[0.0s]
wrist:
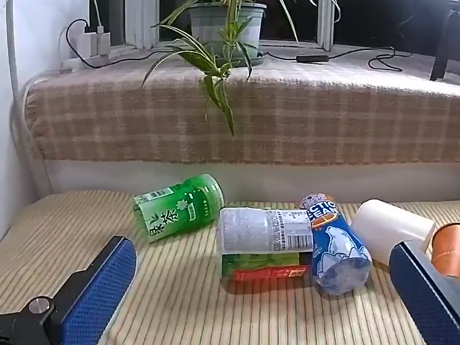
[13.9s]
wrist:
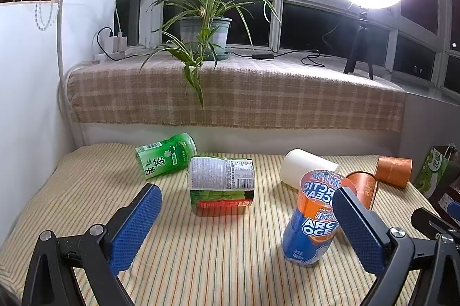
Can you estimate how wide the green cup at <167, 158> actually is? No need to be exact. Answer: 65 millimetres
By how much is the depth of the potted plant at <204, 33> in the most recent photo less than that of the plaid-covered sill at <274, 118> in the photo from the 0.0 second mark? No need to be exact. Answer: 91 millimetres
